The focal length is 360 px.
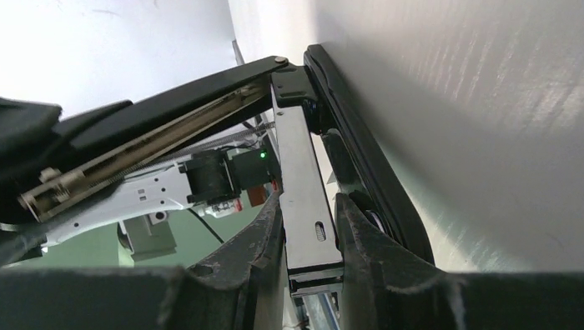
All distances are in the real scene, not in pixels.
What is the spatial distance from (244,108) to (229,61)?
0.646m

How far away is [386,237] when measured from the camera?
0.308 feet

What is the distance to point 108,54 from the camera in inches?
27.76

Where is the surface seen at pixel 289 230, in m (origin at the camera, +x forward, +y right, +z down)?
(0.124, -0.001, 0.022)

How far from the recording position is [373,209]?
0.418 feet

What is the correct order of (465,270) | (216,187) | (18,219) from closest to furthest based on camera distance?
(465,270)
(18,219)
(216,187)

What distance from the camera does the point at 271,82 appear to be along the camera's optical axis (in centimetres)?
19.7

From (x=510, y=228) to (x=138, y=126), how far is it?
0.498 ft

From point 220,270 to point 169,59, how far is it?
0.757 metres

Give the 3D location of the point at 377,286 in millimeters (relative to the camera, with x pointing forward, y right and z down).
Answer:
(60, 14, 20)

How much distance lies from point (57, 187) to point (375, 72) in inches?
5.44

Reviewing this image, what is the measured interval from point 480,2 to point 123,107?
157 millimetres

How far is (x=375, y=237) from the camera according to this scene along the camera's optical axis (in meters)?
0.094

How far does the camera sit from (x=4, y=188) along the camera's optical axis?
14.7 centimetres

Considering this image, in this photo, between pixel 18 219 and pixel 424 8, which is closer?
pixel 424 8

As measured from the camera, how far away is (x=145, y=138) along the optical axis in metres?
0.170

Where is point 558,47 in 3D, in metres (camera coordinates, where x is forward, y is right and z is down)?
(0.062, 0.049, -0.022)

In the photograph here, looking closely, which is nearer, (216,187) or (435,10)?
(435,10)

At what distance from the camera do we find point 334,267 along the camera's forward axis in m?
0.114

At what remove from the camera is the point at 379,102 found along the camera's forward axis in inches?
5.73

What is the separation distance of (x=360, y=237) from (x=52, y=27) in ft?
2.427

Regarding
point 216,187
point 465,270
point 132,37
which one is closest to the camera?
point 465,270

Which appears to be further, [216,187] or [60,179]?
[216,187]
